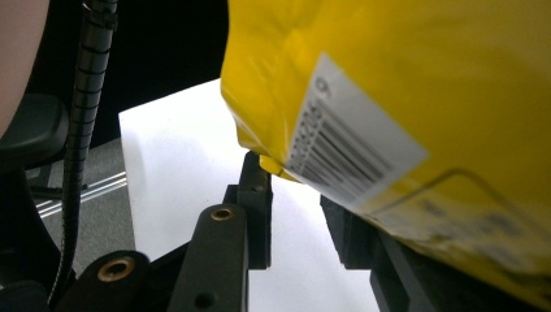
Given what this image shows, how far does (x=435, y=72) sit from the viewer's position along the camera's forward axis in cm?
3.8

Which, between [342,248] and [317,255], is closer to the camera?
[342,248]

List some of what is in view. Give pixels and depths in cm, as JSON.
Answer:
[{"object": "pouch", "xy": [404, 98], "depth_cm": 4.2}]

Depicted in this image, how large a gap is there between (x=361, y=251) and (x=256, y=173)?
0.128 ft

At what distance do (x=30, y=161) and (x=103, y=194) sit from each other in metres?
1.037

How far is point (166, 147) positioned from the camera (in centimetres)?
31.7

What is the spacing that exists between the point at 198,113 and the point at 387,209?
0.321m

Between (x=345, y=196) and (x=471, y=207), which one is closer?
(x=471, y=207)

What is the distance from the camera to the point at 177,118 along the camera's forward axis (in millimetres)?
348

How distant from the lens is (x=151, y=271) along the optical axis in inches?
2.52

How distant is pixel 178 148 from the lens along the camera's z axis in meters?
0.312

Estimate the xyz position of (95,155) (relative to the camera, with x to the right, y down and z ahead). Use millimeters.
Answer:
(-820, -2, 1283)

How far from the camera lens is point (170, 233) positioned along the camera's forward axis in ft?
0.802

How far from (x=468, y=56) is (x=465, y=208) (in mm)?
25

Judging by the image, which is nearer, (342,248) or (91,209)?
(342,248)

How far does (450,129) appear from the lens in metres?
0.040

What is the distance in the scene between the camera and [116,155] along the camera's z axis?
49.79 inches

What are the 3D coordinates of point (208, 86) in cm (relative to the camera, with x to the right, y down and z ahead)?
(-9.1, -9.5, 38.7)
